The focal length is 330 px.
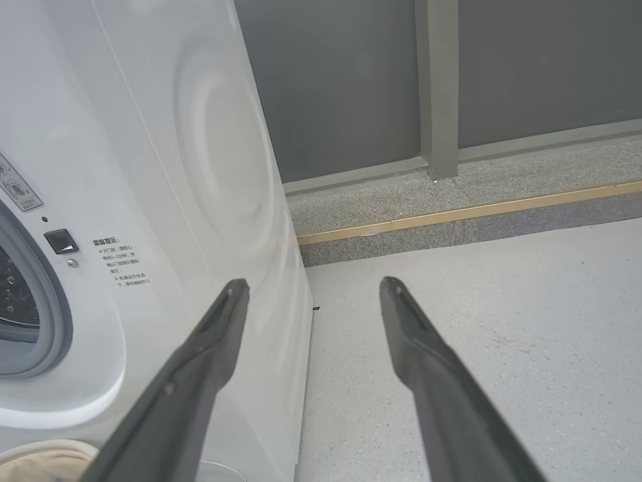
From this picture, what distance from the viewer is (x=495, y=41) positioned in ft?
3.672

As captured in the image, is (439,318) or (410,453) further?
(439,318)

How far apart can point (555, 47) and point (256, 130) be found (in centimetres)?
112.8

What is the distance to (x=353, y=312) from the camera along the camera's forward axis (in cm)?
87.0

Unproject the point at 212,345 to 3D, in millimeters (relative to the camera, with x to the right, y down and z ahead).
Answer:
(-28, 27, 81)

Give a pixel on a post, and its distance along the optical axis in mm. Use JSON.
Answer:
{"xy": [437, 81], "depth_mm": 1040}

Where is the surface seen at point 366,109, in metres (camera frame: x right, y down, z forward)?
(0.157, -0.467, 1.216)

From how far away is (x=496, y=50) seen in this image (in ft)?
3.707

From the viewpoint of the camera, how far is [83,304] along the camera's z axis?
33.0 cm

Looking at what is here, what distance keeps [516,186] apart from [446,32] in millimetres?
497

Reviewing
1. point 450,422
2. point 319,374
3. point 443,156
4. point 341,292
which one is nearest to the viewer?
point 450,422

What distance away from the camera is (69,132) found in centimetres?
22.6

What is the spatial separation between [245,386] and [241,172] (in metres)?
0.299

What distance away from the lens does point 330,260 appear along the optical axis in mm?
1077

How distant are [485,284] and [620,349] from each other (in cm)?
30.7

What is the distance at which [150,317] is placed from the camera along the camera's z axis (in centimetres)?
30.5

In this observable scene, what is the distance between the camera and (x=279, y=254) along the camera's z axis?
24.89 inches

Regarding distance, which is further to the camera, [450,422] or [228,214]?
[228,214]
